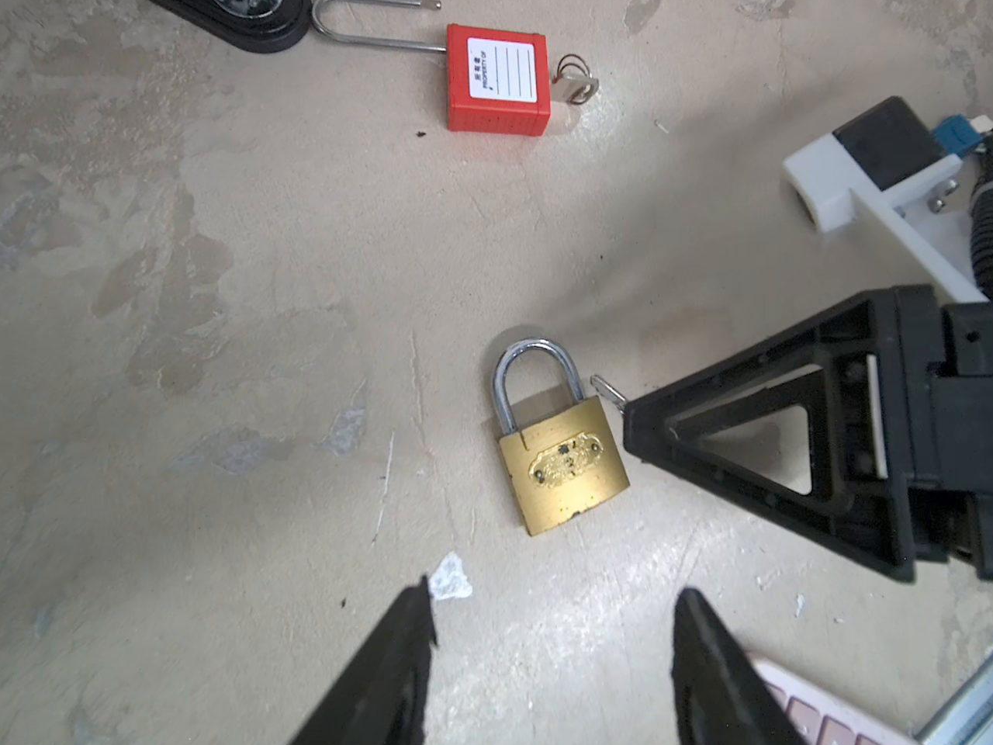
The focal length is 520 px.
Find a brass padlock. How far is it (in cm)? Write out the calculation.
Location: (564, 462)
Endpoints: (500, 447), (604, 412)
Apparent size = sqrt((604 - 500)^2 + (447 - 412)^2) = 110 px
True size: about 4.6 cm
Distance = focal length * true size / apparent size = 520 * 4.6 / 110 = 21.7 cm
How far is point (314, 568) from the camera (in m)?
0.198
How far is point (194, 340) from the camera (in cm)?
20.0
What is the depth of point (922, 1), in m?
0.352
